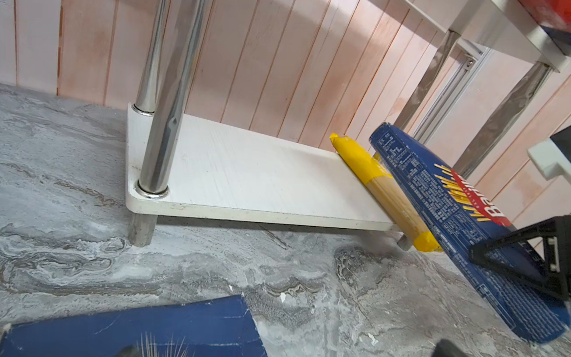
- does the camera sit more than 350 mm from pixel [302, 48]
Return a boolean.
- true
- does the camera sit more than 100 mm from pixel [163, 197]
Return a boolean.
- true
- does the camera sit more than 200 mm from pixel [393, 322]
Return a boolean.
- true
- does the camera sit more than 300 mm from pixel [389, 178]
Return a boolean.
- true
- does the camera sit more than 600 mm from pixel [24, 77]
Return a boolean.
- false
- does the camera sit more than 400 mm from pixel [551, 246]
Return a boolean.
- false
